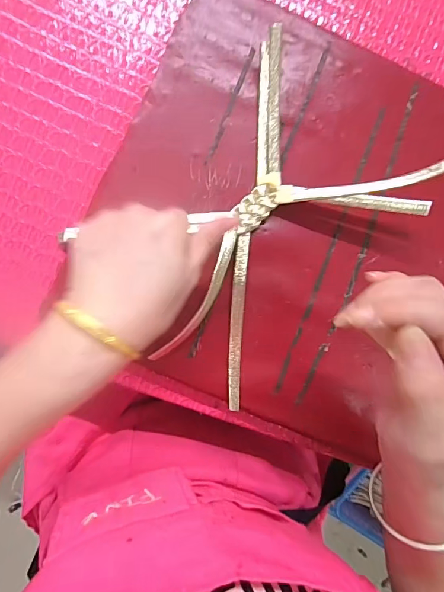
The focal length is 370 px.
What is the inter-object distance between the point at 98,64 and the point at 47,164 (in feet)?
0.31

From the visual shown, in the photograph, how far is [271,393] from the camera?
30.7cm

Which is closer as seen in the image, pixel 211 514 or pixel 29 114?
pixel 211 514

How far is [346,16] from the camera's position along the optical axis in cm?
31.6

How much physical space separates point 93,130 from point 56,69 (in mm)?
58

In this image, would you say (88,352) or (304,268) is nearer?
(88,352)

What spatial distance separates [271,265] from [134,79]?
192 millimetres

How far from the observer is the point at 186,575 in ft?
0.65

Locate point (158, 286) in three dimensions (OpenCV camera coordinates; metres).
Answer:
(-0.035, -0.006, 0.198)

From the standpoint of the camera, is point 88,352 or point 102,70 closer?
point 88,352

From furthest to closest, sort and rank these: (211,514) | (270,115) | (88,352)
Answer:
(270,115) → (211,514) → (88,352)

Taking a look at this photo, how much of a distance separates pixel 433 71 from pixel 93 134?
0.988 ft

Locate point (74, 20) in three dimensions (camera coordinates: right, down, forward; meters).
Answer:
(-0.122, -0.229, 0.289)

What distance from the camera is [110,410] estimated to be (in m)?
0.41

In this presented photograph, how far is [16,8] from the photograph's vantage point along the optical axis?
0.28 meters

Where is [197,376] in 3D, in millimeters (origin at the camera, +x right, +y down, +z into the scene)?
(-21, 64, 302)

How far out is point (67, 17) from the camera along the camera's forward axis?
11.33 inches

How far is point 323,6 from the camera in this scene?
0.31 m

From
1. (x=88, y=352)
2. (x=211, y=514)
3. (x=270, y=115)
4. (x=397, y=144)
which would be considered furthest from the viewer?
(x=397, y=144)

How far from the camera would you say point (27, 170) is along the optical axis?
293 mm

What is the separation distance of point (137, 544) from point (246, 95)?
0.32 metres

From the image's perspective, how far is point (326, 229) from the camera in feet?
1.01

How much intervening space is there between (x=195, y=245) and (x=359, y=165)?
172mm
